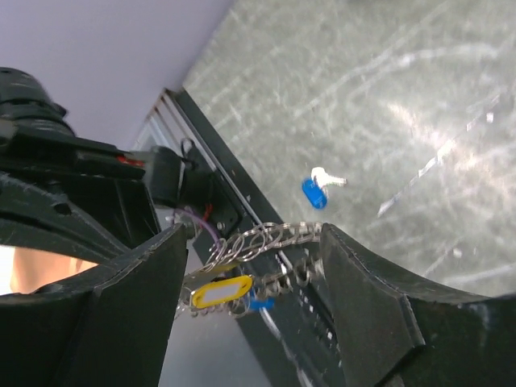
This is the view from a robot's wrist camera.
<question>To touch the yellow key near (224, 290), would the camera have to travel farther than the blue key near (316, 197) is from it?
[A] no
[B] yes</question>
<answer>[A] no</answer>
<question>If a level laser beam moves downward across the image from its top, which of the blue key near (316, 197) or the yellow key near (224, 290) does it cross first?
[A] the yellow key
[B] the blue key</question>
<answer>[B] the blue key</answer>
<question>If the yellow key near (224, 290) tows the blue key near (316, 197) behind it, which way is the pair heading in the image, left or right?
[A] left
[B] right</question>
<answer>[A] left</answer>
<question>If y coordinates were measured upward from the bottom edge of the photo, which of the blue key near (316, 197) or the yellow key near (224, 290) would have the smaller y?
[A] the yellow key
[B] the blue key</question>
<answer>[A] the yellow key</answer>
